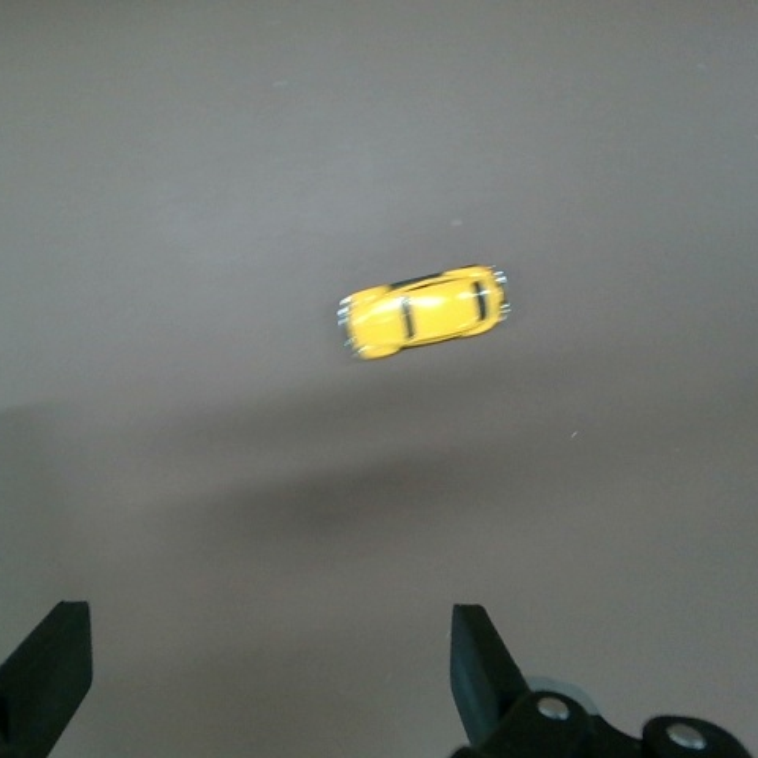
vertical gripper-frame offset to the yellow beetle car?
84mm up

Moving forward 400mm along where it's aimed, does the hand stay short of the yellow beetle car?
no

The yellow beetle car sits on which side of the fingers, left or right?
right

